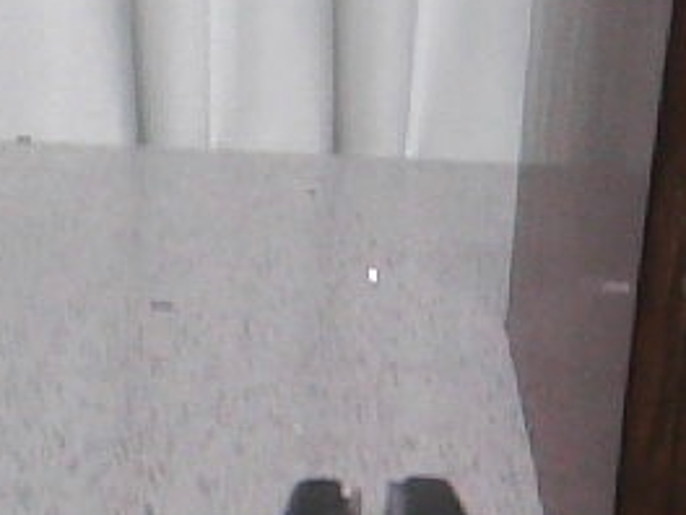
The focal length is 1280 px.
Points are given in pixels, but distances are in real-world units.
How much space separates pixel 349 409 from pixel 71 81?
408 mm

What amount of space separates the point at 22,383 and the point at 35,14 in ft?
1.176

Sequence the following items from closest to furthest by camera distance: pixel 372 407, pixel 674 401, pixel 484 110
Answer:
pixel 674 401, pixel 372 407, pixel 484 110

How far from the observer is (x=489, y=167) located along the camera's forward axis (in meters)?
0.822

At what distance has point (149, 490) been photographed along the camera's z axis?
450mm

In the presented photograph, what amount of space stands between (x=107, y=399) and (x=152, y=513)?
90mm

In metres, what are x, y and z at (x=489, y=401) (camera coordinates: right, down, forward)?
(0.059, 0.058, 0.516)

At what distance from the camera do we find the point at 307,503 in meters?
0.107

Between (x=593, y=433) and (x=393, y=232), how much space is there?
368mm

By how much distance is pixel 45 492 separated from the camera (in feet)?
1.468

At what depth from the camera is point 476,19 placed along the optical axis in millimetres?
804

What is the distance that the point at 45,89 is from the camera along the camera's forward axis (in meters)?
0.835

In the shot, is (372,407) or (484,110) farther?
(484,110)

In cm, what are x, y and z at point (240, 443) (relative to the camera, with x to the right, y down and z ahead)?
(-3.8, 6.9, 48.3)

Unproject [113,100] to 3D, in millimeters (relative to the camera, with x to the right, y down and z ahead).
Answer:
(-149, -102, 832)

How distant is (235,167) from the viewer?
32.03 inches

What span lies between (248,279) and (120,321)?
7.5 cm

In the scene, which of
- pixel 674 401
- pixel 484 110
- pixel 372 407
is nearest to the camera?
pixel 674 401

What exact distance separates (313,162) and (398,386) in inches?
12.81

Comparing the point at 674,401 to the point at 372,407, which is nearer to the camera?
the point at 674,401

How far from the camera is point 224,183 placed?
2.569 ft

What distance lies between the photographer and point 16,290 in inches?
24.51
